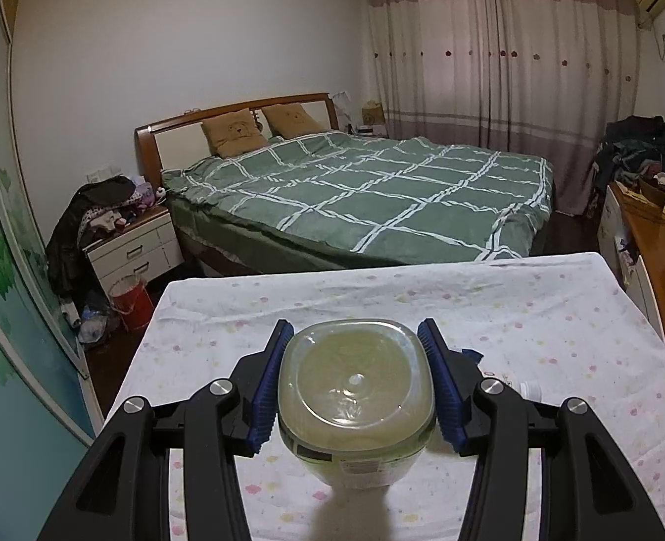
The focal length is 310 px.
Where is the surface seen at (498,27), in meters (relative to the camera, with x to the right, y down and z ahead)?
(1.500, -2.236, 1.808)

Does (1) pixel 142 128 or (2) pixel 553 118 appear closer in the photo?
(1) pixel 142 128

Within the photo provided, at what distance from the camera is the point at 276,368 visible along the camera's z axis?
3.68 inches

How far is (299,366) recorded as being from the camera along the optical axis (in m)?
0.092

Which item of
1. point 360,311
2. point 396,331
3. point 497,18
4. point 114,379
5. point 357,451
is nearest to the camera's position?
point 357,451

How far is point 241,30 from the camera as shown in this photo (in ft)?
6.121

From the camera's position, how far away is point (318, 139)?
2245 millimetres

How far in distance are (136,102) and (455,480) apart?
93.49 inches

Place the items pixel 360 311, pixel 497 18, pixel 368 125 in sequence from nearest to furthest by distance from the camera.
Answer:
pixel 360 311
pixel 497 18
pixel 368 125

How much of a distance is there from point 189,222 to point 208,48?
4.822ft

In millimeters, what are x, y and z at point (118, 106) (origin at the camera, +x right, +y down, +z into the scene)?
(-1471, -1071, 1453)

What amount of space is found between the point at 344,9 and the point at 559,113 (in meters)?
2.516

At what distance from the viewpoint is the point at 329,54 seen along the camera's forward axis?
2.593m

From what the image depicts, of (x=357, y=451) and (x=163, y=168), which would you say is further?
(x=163, y=168)

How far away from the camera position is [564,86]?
1.708m

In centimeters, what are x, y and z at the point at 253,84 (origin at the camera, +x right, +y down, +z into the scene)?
(-69.5, -154.5, 216.2)

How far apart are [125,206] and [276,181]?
94.3 centimetres

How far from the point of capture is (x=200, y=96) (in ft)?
6.157

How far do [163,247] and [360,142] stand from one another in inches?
67.24

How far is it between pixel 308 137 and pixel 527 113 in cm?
200.9

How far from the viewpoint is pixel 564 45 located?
1.494 m

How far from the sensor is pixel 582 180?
1.955m

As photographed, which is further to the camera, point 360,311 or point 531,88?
point 531,88
